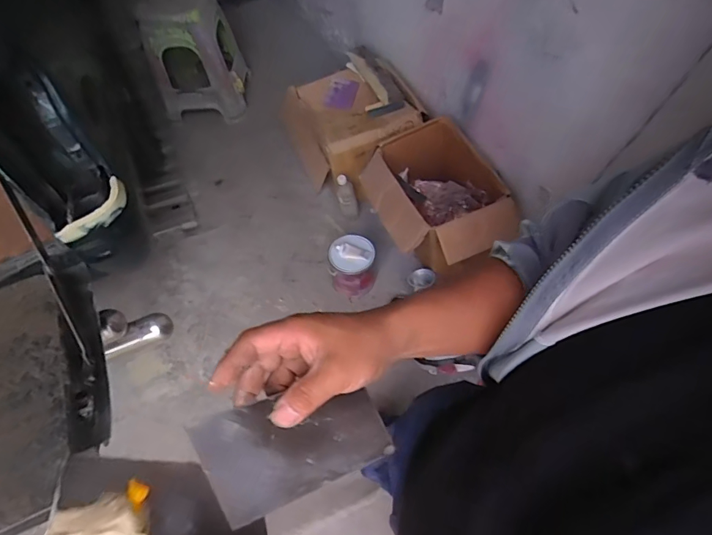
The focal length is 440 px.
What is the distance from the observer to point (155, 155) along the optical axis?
2089 millimetres

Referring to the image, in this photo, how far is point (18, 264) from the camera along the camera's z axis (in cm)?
90.4

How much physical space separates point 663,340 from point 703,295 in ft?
0.09

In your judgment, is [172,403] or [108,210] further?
[172,403]

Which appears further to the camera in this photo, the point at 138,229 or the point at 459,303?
the point at 138,229

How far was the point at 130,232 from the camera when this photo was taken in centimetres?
104.1

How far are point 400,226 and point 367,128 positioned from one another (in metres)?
0.49

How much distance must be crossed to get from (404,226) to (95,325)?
0.85 metres

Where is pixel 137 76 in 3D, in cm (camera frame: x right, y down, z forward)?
(-99.7, -87.1, 199.4)

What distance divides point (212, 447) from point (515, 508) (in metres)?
0.19

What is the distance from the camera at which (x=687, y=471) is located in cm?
17.7

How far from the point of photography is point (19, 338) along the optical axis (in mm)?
783

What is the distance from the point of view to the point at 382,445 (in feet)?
1.10

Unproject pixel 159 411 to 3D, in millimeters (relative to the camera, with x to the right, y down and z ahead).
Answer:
(-633, 462, 1418)

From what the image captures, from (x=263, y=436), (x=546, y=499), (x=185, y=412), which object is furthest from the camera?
(x=185, y=412)

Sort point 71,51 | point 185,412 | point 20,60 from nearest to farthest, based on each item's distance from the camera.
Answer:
1. point 20,60
2. point 185,412
3. point 71,51

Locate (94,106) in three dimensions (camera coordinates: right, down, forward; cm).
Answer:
(-105.5, -65.0, 176.5)

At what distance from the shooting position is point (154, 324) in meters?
1.07

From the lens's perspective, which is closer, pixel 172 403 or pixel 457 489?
pixel 457 489

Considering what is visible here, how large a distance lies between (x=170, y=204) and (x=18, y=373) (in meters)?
1.27

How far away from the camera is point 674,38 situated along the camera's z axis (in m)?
0.85

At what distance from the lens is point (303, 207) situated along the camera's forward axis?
1.86 metres

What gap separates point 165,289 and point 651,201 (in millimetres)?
1665
